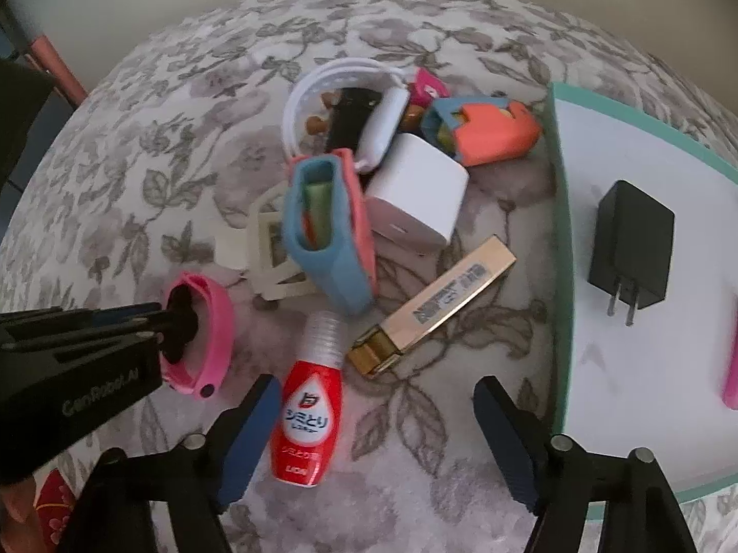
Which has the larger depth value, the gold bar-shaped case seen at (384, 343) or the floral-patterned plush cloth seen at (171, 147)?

the floral-patterned plush cloth

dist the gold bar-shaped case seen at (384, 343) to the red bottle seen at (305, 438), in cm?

approx. 5.0 cm

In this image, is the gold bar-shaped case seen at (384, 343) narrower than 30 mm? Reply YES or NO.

YES

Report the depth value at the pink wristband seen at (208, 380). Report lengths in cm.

approx. 12.8 cm

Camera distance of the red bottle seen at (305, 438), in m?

approx. 0.114 m

